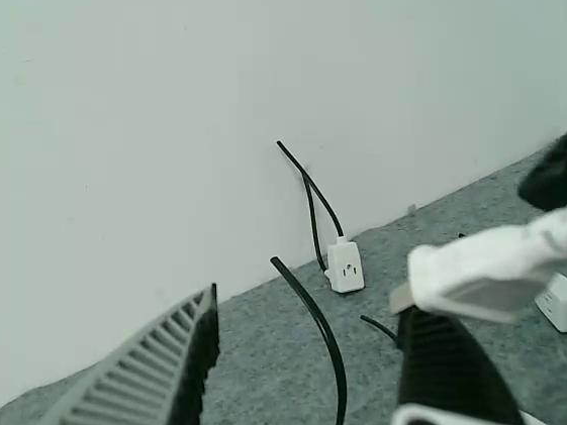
**Question:** From where this photo was taken, how far away is the point at [392, 50]? [m]
**Answer:** Approx. 0.559 metres

**Question:** depth from camera for the point at [348, 195]
[m]
**Answer:** Approx. 0.582 metres

**Question:** Could you check which is nearer to the camera, the point at [453, 403] or the point at [54, 117]?
**Answer:** The point at [453, 403]

**Question:** Which is nearer in depth, the point at [533, 312] or the point at [157, 271]?
**Answer:** The point at [533, 312]

**Question:** Could you tell me how far apart the point at [41, 39] and the point at [348, 195] really are? [m]
**Answer:** Approx. 0.372 metres

**Question:** Please estimate how far the point at [453, 403] lies from the point at [533, 312]. [m]
**Answer:** Approx. 0.357 metres

**Question:** Give me the range from the camera to the point at [41, 39]. [m]
**Answer:** Approx. 0.400 metres

**Question:** I want to know how far the point at [157, 271] is from the point at [392, 50]. [m]
**Answer:** Approx. 0.380 metres

